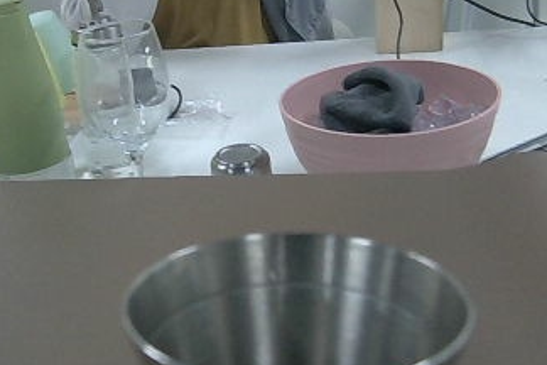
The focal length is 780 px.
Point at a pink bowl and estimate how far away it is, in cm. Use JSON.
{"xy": [449, 147], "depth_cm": 62.9}
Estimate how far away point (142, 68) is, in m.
0.663
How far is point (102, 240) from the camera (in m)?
0.510
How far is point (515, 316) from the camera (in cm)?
39.3
